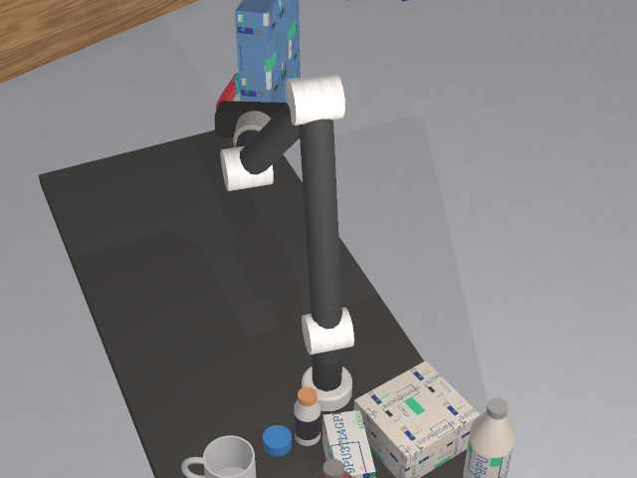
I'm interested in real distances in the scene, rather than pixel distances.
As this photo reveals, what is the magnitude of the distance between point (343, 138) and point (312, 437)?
183.3 centimetres

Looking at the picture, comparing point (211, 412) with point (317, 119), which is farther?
point (211, 412)

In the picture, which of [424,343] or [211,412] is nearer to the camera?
[211,412]

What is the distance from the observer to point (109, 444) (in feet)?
8.243

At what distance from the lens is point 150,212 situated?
2142 mm

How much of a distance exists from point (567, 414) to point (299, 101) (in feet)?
4.733

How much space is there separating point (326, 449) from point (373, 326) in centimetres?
31.3

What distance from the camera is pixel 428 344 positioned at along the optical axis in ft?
9.033

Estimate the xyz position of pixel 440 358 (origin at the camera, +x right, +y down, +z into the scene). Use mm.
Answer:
(315, 307, 2717)

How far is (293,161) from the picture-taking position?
332.3 cm

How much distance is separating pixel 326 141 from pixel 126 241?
715 millimetres

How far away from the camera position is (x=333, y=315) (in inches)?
64.87

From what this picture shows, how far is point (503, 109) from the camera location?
353.9 centimetres

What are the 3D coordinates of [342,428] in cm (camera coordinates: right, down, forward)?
(3.8, 29.7, 164.8)

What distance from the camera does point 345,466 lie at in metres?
1.595

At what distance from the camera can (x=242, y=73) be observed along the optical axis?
6.008 ft

